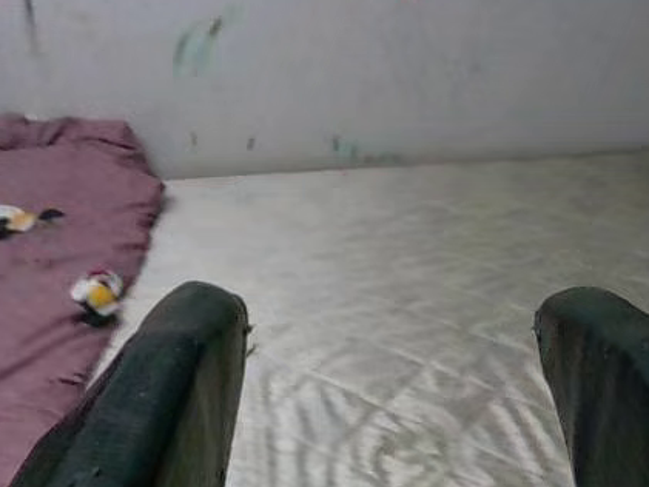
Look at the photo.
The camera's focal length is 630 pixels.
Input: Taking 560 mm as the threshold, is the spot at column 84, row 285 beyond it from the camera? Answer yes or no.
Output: yes
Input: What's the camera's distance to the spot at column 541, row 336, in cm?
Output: 10.5 cm
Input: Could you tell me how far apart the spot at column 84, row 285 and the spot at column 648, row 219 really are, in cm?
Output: 92.2 cm
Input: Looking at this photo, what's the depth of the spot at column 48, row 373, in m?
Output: 0.724 m
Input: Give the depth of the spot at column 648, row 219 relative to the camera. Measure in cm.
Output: 107.9 cm
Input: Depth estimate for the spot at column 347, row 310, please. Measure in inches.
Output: 33.5 in
